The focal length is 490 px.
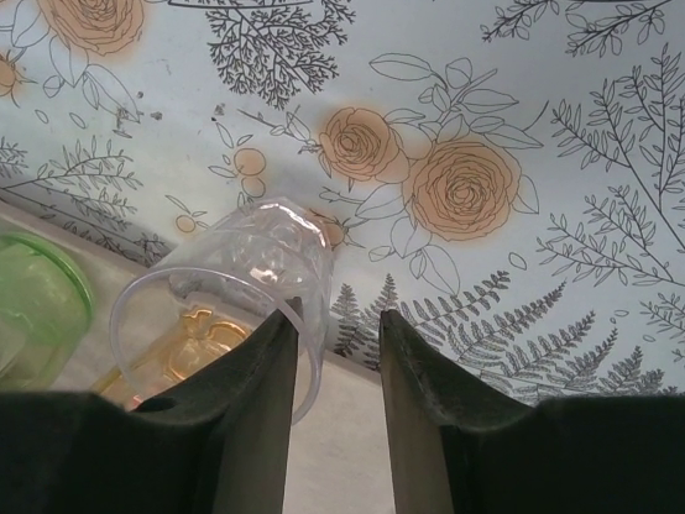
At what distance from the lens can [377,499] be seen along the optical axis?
26.3 centimetres

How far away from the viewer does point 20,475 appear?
0.03 meters

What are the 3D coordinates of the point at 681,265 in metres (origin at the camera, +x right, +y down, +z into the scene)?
(0.123, 0.003, 0.175)

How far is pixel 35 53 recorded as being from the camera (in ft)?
0.59

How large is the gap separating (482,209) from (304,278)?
72 mm

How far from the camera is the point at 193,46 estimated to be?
0.554 feet

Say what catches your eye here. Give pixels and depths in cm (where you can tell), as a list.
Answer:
- desk (589, 109): 15.6 cm
- clear glass (230, 269)

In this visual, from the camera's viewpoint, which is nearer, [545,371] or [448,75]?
[448,75]

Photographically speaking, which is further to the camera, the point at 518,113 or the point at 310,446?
the point at 310,446

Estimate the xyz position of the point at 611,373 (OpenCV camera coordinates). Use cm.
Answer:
(11.3, 4.9, 20.2)

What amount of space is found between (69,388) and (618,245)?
27.7cm

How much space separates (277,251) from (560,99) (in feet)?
0.37

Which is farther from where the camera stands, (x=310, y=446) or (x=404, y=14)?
(x=310, y=446)

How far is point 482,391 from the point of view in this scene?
0.08 m

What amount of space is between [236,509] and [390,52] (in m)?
0.14

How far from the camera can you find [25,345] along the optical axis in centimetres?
18.3

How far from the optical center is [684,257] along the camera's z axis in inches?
6.81

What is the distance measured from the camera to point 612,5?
0.14 metres
